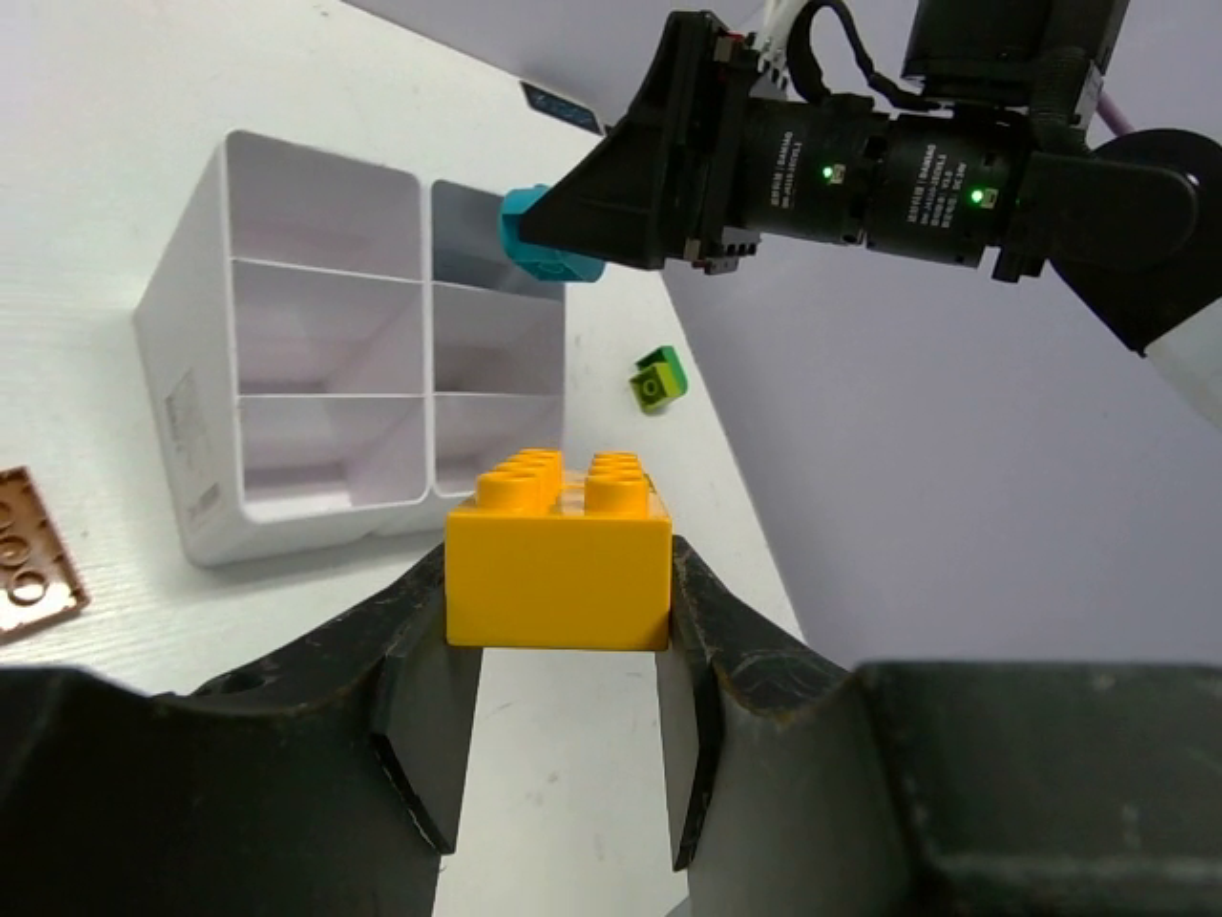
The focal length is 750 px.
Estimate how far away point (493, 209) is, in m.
0.41
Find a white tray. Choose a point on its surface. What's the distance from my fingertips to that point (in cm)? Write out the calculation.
Where the fingertips would meet: pixel (569, 550), depth ≈ 14.9 cm
White tray: pixel (350, 352), depth ≈ 40.3 cm
Forward = object depth - fingertip depth = 40.3 - 14.9 = 25.4 cm
Right of the fingertips ≈ -12.7 cm
Down from the fingertips ≈ -7.8 cm
Distance = √(forward² + right² + down²) = √(25.4² + (-12.7)² + (-7.8)²) = 29.4 cm
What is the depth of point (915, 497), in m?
0.67
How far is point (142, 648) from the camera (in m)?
0.32
